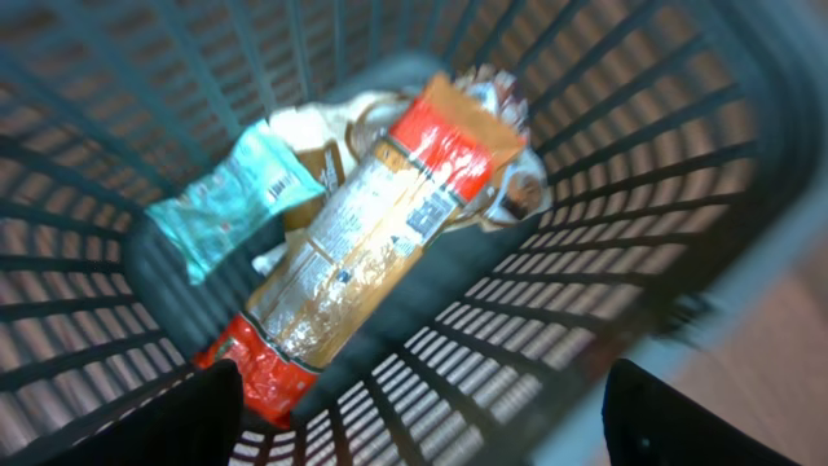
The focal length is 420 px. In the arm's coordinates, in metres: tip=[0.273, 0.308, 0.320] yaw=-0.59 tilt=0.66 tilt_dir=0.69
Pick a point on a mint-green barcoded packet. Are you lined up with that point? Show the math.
Mint-green barcoded packet: pixel (260, 183)
Where the gripper would land, going straight down: (346, 328)
Offset right in the image ≈ -0.074 m
Offset up in the image ≈ 0.118 m
Image right, in the arm's axes = (cos(yaw), sin(yaw)) = (cos(-0.59), sin(-0.59)) = (0.831, -0.556)
Image up, in the arm's axes = (-sin(yaw), cos(yaw)) = (0.556, 0.831)
Move = offset right × image right + offset up × image up = -0.074 × (0.831, -0.556) + 0.118 × (0.556, 0.831) = (0.004, 0.139) m
Target = tip + move = (0.273, 0.308) + (0.004, 0.139) = (0.277, 0.447) m
Distance to move = √(0.004² + 0.139²) = 0.139 m
Lined up (within 0.02 m)? 0.139 ≥ 0.02, so no
